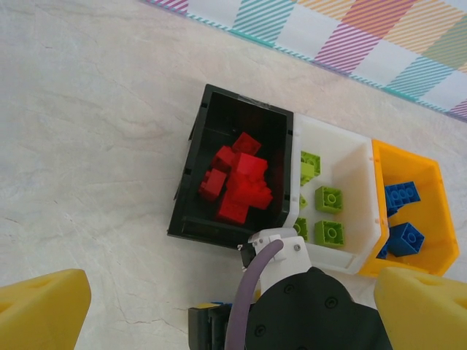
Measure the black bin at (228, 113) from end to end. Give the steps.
Actual size ~ 18.2 cm
Endpoints: (222, 245), (257, 101)
Apparent size = sqrt((257 - 222)**2 + (245 - 101)**2) = 148 px
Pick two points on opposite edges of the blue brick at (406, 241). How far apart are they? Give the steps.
Actual size ~ 4.4 cm
Endpoints: (406, 223), (406, 254)
Apparent size = 254 - 223 = 31 px
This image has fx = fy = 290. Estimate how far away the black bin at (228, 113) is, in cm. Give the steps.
Depth = focal length * actual size / apparent size = 290 * 18.2 / 148 = 35.7 cm
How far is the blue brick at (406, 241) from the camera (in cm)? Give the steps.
Depth = focal length * actual size / apparent size = 290 * 4.4 / 31 = 41.2 cm
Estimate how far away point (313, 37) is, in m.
0.533
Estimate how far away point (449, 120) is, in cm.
61.7
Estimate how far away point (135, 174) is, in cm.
35.9
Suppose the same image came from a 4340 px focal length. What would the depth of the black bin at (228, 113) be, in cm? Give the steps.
Depth = focal length * actual size / apparent size = 4340 * 18.2 / 148 = 533.7 cm
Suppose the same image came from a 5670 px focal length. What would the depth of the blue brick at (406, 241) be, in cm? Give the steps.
Depth = focal length * actual size / apparent size = 5670 * 4.4 / 31 = 804.8 cm
